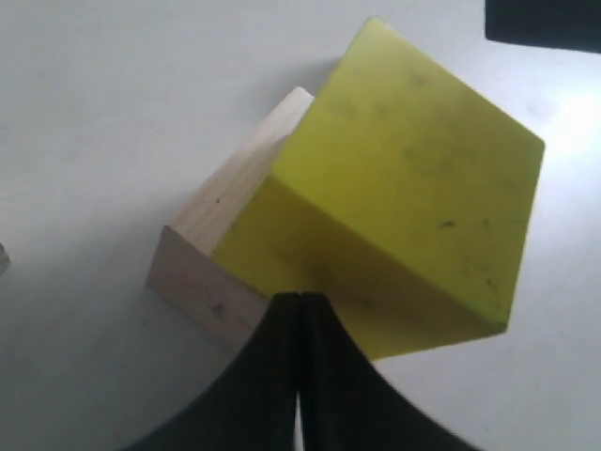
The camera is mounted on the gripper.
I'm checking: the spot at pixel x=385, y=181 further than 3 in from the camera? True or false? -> true
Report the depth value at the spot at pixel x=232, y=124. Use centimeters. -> Depth: 25.9 cm.
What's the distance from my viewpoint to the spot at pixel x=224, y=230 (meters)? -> About 0.149 m from the camera.
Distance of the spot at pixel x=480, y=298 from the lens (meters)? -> I'd estimate 0.099 m.
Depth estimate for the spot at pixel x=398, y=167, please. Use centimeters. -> Roughly 10.5 cm.
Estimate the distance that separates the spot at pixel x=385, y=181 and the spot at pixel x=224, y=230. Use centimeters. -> I get 6.5 cm.
